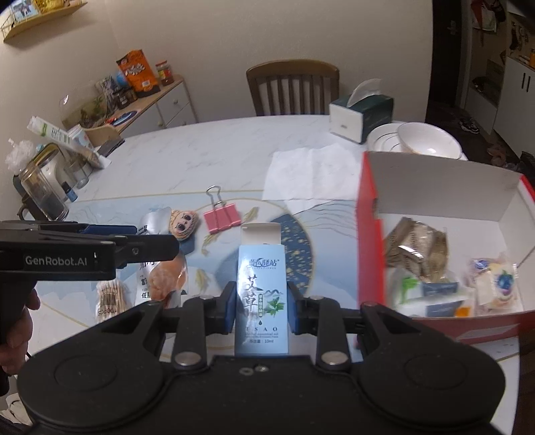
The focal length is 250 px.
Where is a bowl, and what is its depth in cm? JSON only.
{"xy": [418, 138], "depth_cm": 34.8}
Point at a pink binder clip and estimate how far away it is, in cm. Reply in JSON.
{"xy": [221, 218], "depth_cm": 38.0}
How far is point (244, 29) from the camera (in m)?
0.91
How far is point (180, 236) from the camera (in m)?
0.37
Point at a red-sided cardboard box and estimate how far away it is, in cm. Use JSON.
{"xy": [450, 200], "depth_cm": 29.4}
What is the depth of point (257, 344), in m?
0.12
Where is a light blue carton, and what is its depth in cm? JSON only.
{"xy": [262, 296], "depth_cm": 13.2}
